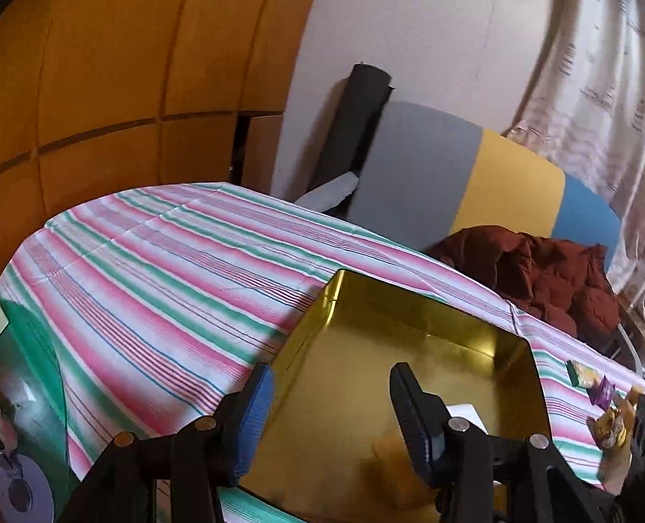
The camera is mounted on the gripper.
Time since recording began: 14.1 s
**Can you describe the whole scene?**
A gold tray sits on a table covered with a pink, green and white striped cloth, with black gripper jaws reaching in from the bottom edge. Behind the table are a grey, yellow and blue rounded backrest with a dark reddish-brown padded item in front of it, a black roll, and a pale patterned curtain. Brown wooden panels fill the upper left, and some small wrapped items lie at the right edge of the table.

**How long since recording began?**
14.1 s

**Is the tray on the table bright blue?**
No, the tray is gold.

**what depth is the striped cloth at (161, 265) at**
Around 368 millimeters.

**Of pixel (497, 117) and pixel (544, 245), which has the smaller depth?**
Pixel (544, 245).

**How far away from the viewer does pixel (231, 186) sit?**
Around 674 millimeters.

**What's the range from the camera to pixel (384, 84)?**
Around 1019 millimeters.

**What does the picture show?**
Black gripper jaws are held over a shiny gold tray on a table with a striped cloth.

